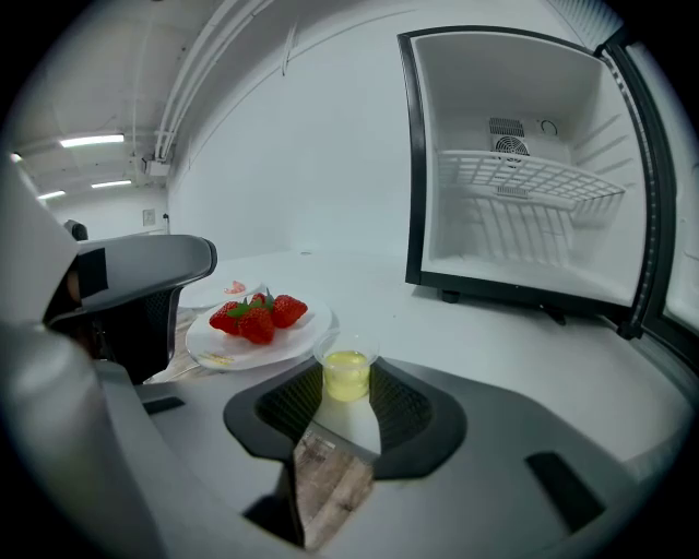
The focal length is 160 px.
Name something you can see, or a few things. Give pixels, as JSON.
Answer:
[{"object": "fridge", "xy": [525, 176]}]

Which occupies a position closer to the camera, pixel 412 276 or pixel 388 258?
pixel 412 276

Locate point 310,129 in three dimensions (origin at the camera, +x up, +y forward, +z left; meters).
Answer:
(0.753, 0.662, 0.198)

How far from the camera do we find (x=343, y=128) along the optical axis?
23.01 inches

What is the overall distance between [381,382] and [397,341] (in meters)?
0.077

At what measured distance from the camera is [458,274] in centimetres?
19.8

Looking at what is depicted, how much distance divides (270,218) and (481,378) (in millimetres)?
1126

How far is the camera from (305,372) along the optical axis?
0.262 feet

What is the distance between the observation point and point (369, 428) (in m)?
0.072

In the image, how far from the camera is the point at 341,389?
94mm

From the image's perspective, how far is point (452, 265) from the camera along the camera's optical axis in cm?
21.3

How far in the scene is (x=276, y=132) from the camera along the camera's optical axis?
0.771 meters

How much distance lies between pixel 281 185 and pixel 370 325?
0.973m

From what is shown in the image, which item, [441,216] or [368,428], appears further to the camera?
[441,216]

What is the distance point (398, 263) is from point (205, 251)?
0.474 m

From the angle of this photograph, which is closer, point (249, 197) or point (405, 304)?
point (405, 304)

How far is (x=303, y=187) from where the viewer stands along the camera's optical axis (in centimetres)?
76.3

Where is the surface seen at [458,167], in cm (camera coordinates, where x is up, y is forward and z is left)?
(17.2, 20.3, -17.0)
